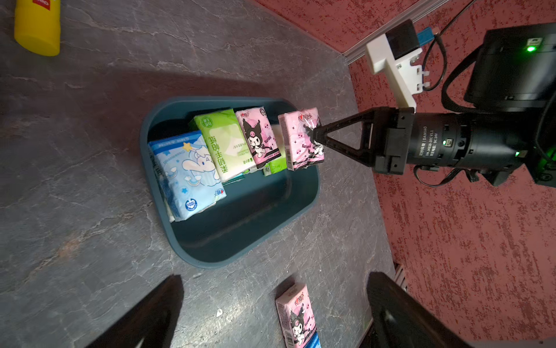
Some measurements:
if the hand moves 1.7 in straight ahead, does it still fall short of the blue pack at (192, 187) Yes.
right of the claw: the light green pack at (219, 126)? No.
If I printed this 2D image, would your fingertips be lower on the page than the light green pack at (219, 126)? Yes.
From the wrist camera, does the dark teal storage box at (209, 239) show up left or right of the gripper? Left.
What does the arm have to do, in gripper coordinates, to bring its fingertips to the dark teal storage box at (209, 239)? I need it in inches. 3.3 in left / 3.7 in down / 4.8 in forward.
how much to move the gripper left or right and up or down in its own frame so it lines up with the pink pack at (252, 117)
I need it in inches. 1.2 in left / 1.3 in up.
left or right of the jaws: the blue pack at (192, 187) Left.
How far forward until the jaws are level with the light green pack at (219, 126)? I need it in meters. 0.161 m.
